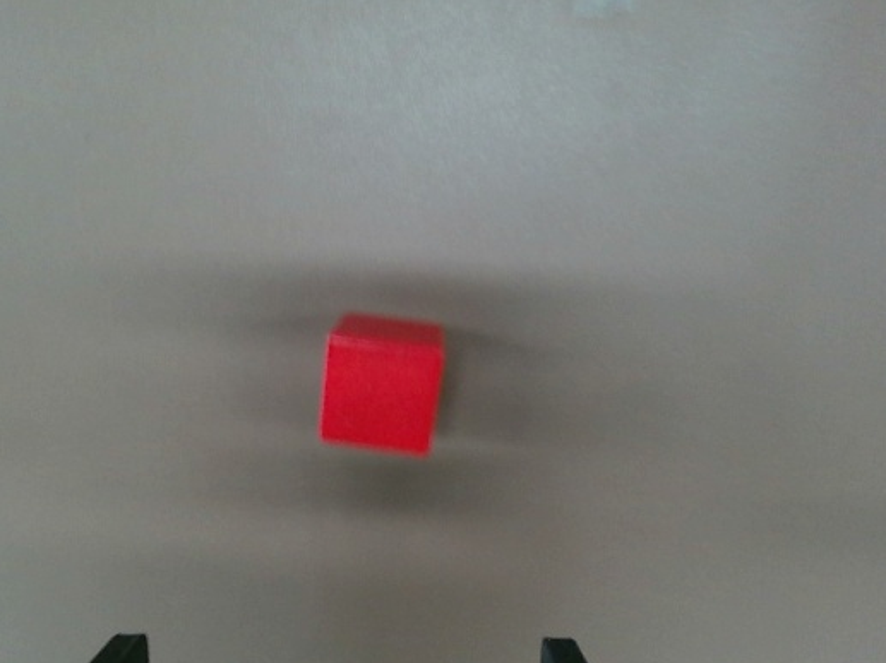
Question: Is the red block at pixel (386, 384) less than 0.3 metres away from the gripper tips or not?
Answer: yes

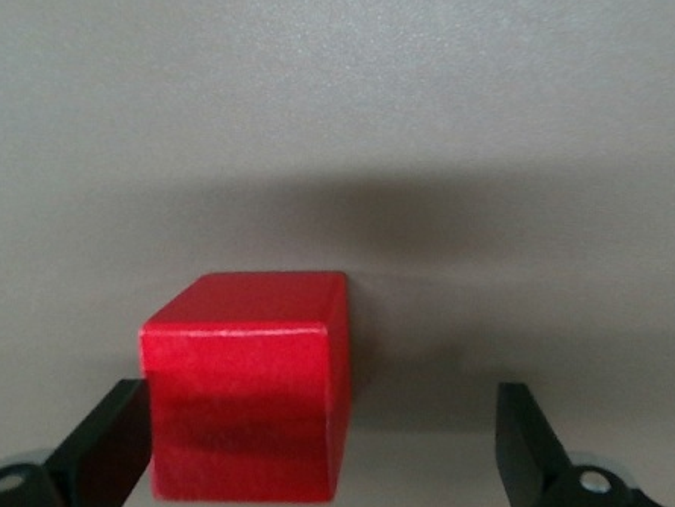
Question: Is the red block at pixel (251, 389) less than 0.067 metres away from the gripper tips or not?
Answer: yes

